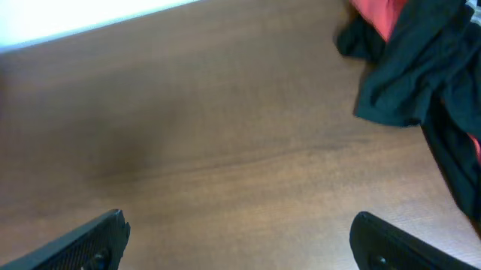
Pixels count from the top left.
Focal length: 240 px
the garment at x=422, y=86 horizontal side vs hand: right
approach-axis distance from the jaw tips to the garment at x=422, y=86 (metres): 0.308
